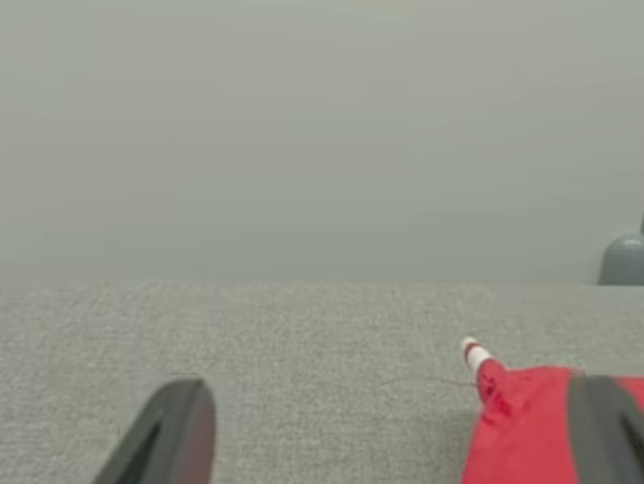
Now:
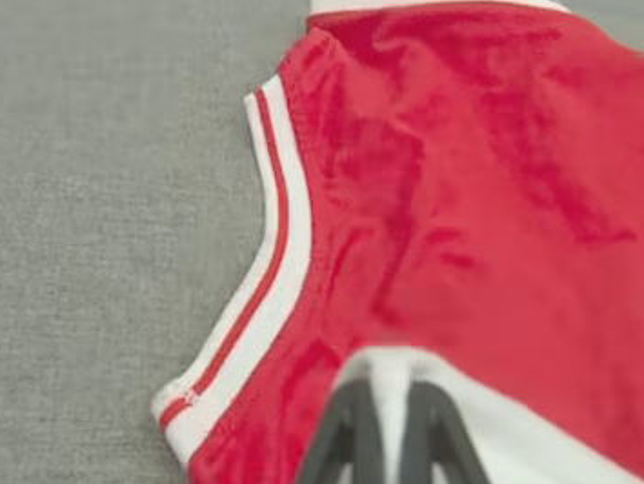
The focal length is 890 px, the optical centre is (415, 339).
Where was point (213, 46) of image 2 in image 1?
[465, 403]
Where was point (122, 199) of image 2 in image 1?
out of view
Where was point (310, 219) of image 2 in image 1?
out of view
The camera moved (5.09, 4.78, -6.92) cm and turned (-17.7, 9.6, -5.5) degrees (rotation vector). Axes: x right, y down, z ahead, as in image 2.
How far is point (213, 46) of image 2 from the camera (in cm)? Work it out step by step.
Match in image 1: (465, 403)
Lens distortion: small
Corrected for the turn = (465, 403) rotated by (17.7, -9.6, 5.5) degrees = (321, 121)
Disparity in x = 321 − 213 = 108 px
Pixels from centre = 321 − 415 = -94 px
Depth = (focal length × move right − pixels from centre × move ahead) / disparity = (890 × 5.09 − (-94) × (-6.92)) / 108 = (4530.1 − 650.48) / 108 = 3879.62 / 108 = 35.9 cm
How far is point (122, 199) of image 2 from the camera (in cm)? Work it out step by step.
Match in image 1: out of view, so can't triangulate
Estimated depth ≈ 28.6 cm
